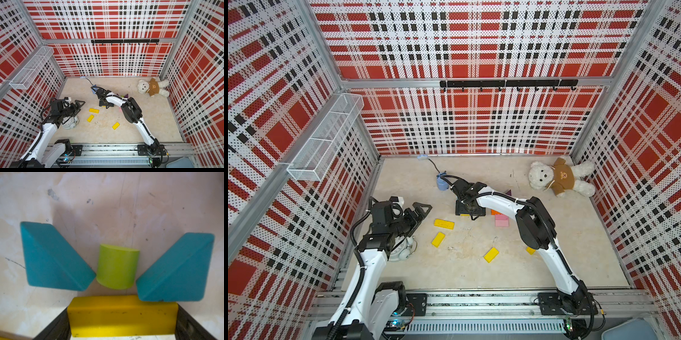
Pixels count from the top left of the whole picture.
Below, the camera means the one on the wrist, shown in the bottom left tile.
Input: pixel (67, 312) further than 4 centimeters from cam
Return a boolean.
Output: True
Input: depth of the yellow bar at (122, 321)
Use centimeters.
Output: Approximately 8.2 centimeters.
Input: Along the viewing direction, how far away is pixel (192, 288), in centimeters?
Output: Approximately 6.1 centimeters.
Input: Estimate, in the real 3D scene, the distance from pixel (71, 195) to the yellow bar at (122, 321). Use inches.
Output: Approximately 4.2 inches.
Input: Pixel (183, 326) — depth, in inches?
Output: Approximately 3.0 inches.
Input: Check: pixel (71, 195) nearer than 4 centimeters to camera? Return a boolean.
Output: False
